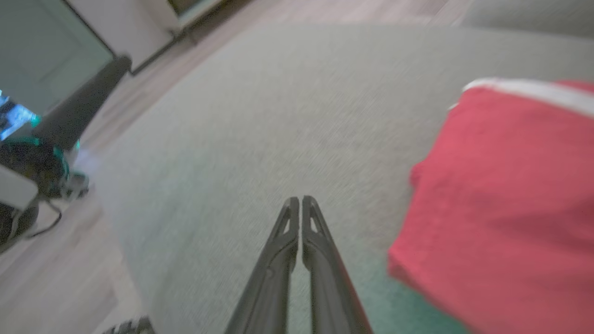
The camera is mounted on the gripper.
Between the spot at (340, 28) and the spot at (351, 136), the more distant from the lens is the spot at (340, 28).
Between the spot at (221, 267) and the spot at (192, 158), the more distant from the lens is the spot at (192, 158).
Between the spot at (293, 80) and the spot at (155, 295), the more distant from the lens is the spot at (293, 80).
